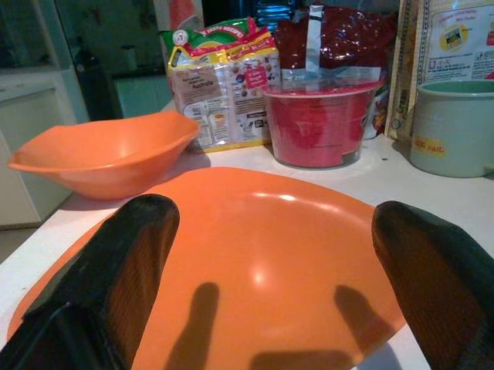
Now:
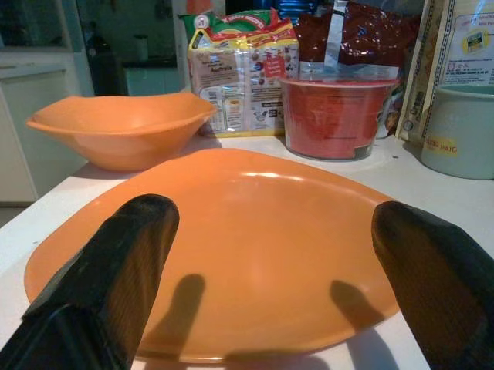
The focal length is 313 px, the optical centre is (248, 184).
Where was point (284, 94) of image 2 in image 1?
[267, 106]
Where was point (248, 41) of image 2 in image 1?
[227, 53]
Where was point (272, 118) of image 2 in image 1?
[258, 128]
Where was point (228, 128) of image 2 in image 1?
[216, 142]
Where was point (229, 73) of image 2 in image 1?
[211, 88]
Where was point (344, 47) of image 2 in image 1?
[324, 52]
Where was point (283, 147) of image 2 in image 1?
[272, 158]
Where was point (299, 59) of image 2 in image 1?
[281, 67]
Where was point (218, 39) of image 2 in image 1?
[197, 54]
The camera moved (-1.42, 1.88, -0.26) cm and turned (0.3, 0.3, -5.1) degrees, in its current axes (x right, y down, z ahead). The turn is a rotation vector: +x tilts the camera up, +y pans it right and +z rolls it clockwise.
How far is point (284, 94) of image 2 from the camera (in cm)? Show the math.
Same point in image 1: (267, 106)
Lens distortion: small
Corrected for the turn = (267, 106) rotated by (-0.3, -0.3, 5.1) degrees = (272, 110)
Disparity in y = 110 - 94 = 16 px
Pixels from centre = 110 - 184 = -74 px
Depth = (focal length · move down - pixels from centre · move ahead) / disparity = (313 · 1.88 - (-74) · (-0.26)) / 16 = (588.44 - 19.24) / 16 = 569.2 / 16 = 35.6 cm
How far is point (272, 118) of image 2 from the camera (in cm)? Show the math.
Same point in image 1: (258, 128)
Lens distortion: small
Corrected for the turn = (258, 128) rotated by (-0.3, -0.3, 5.1) degrees = (261, 131)
Disparity in y = 131 - 118 = 13 px
Pixels from centre = 131 - 184 = -53 px
Depth = (focal length · move down - pixels from centre · move ahead) / disparity = (313 · 1.88 - (-53) · (-0.26)) / 13 = (588.44 - 13.78) / 13 = 574.66 / 13 = 44.2 cm
